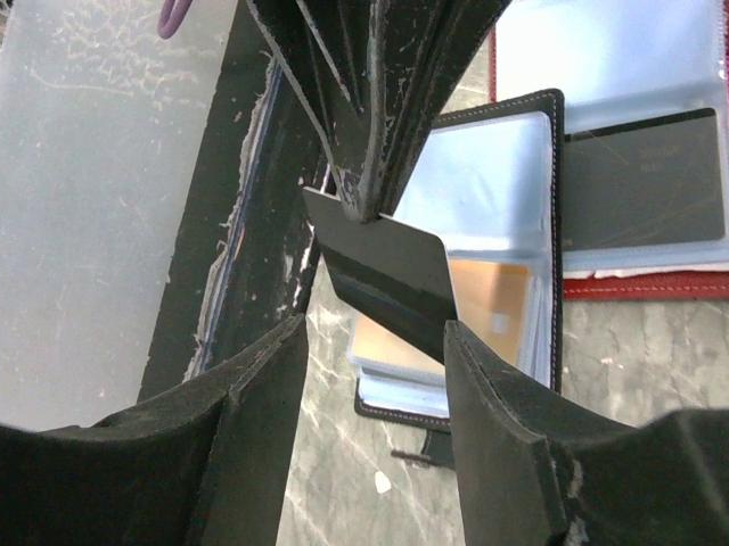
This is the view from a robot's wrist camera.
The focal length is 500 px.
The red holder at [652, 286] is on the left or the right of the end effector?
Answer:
right
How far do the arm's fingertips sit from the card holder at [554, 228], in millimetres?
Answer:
108
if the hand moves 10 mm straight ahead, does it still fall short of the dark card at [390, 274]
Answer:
yes
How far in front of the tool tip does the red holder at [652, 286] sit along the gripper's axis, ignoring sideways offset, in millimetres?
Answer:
42
